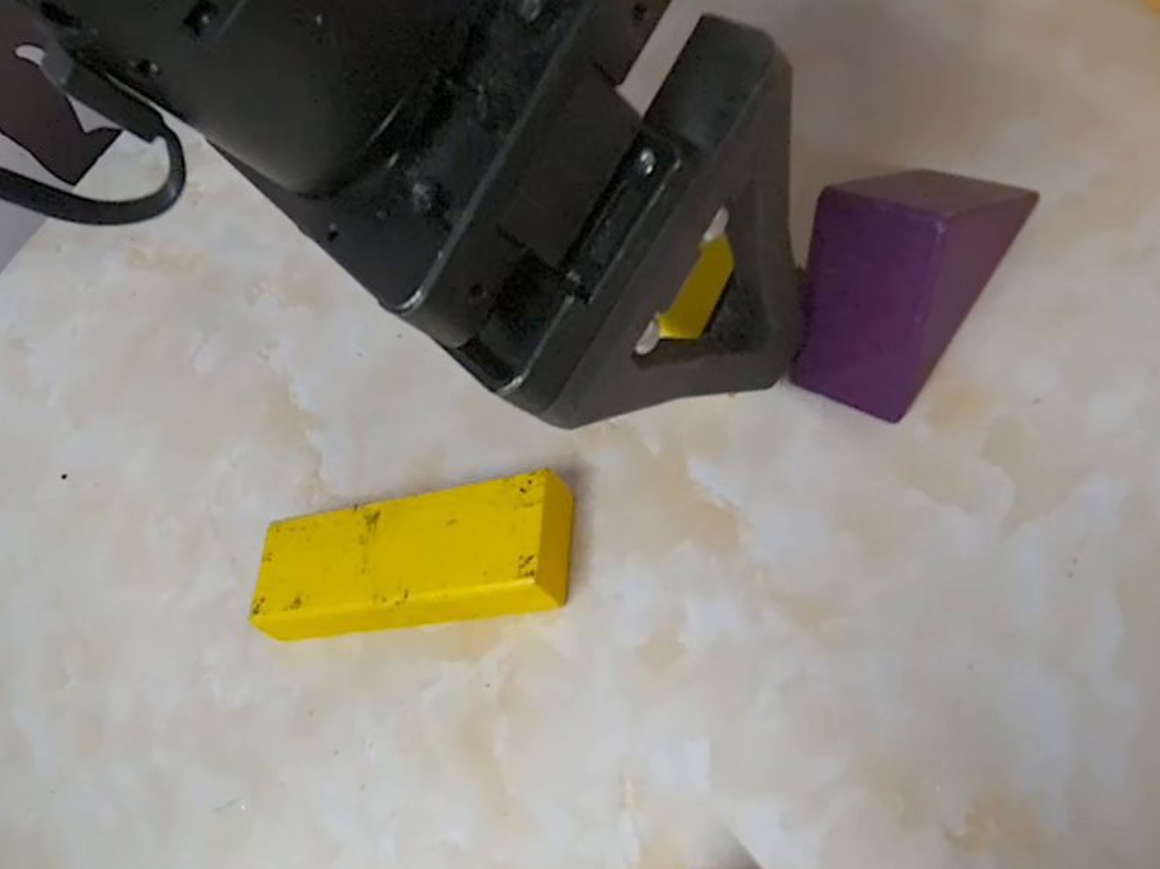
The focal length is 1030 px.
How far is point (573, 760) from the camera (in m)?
0.23
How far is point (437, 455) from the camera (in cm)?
29.0
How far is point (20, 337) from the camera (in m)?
0.45
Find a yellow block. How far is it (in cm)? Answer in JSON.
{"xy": [441, 556], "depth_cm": 25.5}
